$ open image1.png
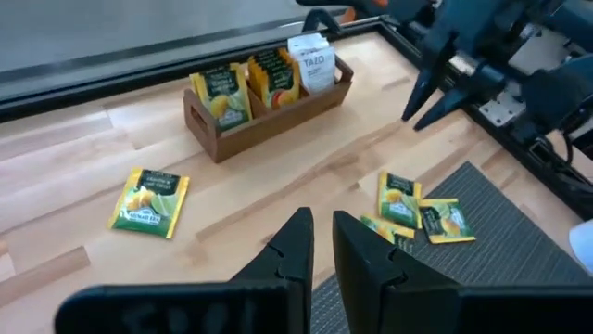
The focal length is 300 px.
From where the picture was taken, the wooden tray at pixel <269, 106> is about 408 mm away.
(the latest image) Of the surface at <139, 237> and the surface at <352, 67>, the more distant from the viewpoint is the surface at <352, 67>.
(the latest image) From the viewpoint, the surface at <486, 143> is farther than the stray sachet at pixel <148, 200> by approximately 217 mm.
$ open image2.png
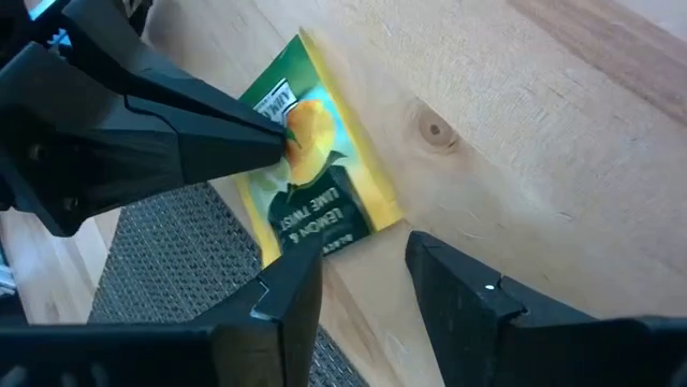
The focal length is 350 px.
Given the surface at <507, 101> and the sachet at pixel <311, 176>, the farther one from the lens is the sachet at pixel <311, 176>.
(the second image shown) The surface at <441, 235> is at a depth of 89 mm.
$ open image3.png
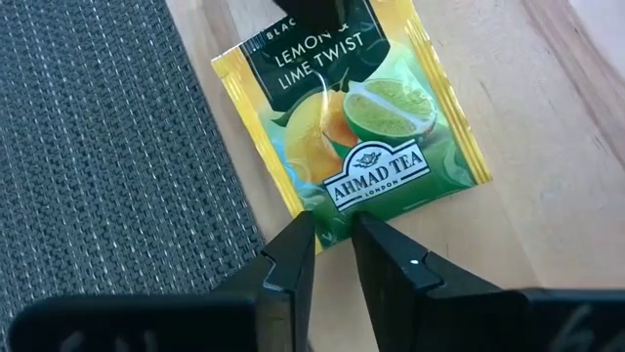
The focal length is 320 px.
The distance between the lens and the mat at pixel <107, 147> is 136 mm.
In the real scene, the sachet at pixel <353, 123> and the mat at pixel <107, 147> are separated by 108 mm, point to point.
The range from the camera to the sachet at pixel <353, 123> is 98 mm.
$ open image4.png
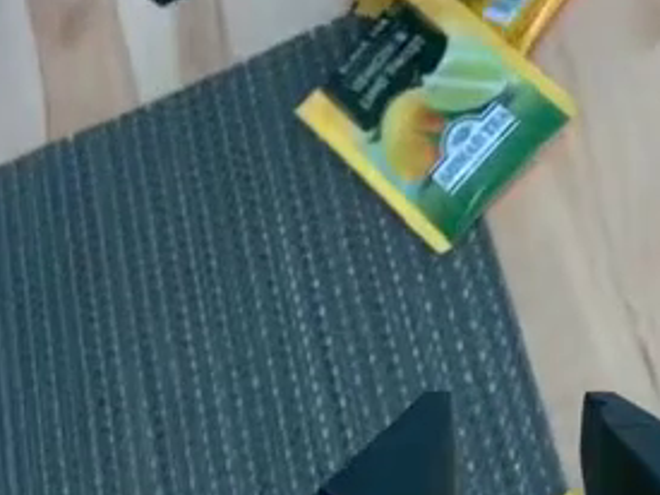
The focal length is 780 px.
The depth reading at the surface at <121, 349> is 294 mm.
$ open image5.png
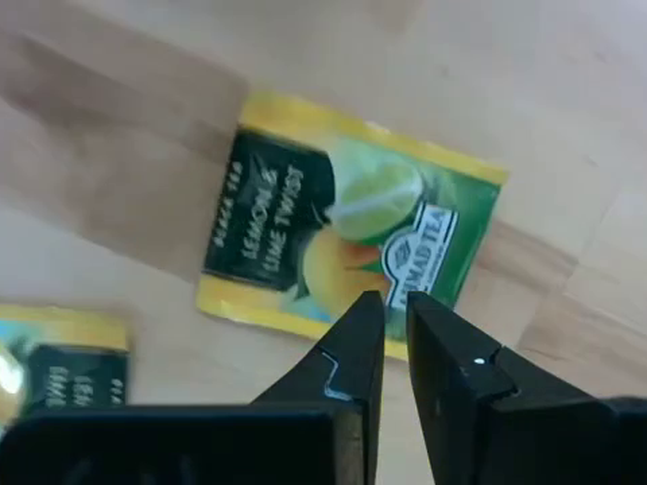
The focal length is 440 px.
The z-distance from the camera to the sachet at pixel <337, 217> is 129 mm.
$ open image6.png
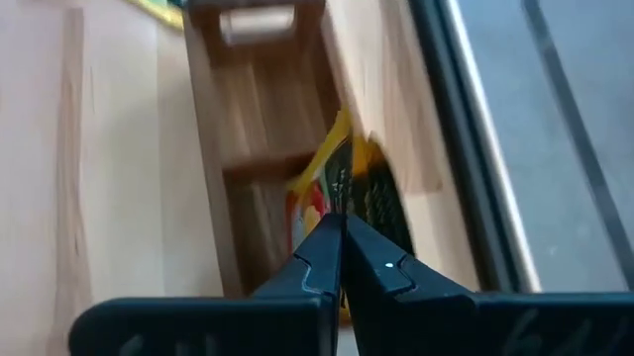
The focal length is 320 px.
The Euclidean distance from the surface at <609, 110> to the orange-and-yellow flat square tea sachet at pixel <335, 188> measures 1679 mm.
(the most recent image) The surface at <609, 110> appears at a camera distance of 1283 mm.
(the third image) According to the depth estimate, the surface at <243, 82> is 103 mm from the camera.
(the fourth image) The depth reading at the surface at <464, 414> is 236 mm.
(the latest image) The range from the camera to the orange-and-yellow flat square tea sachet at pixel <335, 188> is 120 mm.
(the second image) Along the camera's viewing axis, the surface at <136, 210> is 178 mm out.
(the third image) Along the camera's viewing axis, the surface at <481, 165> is 98 mm out.
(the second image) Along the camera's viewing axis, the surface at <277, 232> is 122 mm out.
